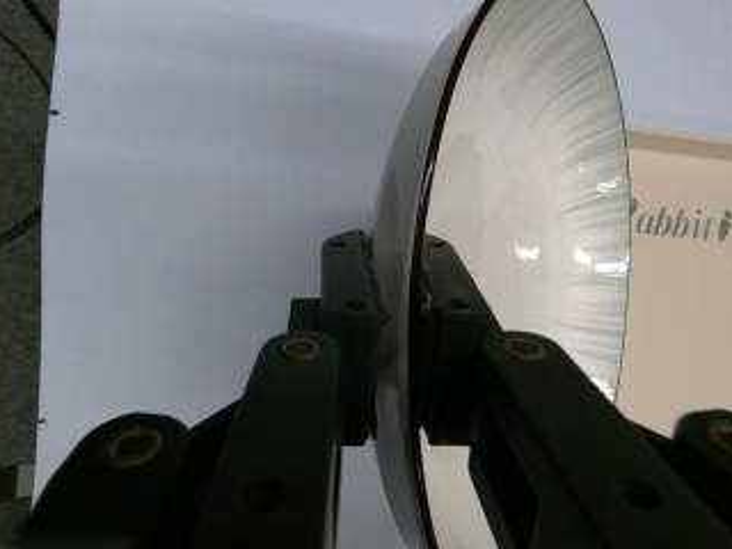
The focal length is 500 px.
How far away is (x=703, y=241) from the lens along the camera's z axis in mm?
298

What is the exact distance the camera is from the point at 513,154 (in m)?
0.17

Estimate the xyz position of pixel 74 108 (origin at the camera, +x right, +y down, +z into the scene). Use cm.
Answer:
(-12.3, -7.0, 20.4)

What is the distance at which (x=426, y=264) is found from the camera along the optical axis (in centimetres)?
9.9

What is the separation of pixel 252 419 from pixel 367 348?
27 mm

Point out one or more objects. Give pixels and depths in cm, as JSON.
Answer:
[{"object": "plate", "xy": [529, 229], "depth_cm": 18.6}]

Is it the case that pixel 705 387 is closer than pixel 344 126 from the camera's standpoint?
No

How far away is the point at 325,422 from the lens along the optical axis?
0.06 meters

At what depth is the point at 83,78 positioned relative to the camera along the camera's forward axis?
205 mm

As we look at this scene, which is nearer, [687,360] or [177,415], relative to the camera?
[177,415]

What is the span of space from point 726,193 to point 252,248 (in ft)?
0.93

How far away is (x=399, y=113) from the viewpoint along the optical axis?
0.25 m

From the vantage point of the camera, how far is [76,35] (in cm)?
20.5

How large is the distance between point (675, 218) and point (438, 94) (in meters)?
0.26

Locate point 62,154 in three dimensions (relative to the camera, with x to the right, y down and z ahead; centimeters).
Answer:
(-12.6, -5.0, 20.1)

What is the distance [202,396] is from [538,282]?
14.6 centimetres

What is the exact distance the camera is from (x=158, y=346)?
209 mm

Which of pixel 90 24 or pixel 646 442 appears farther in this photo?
pixel 90 24
